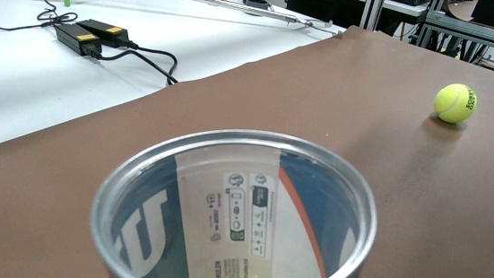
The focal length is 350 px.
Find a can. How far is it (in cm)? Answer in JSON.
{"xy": [234, 235], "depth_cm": 17.0}
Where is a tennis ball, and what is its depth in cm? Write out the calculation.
Location: (455, 100)
Endpoints: (441, 90), (468, 116)
Span in pixels = sqrt((468 - 441)**2 + (116 - 90)**2) = 37 px
Actual span ~ 6.6 cm
Depth = focal length * actual span / span in pixels = 350 * 6.6 / 37 = 62.4 cm
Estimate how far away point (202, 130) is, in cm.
51.0
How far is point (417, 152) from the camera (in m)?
0.541
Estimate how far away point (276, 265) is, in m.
0.176
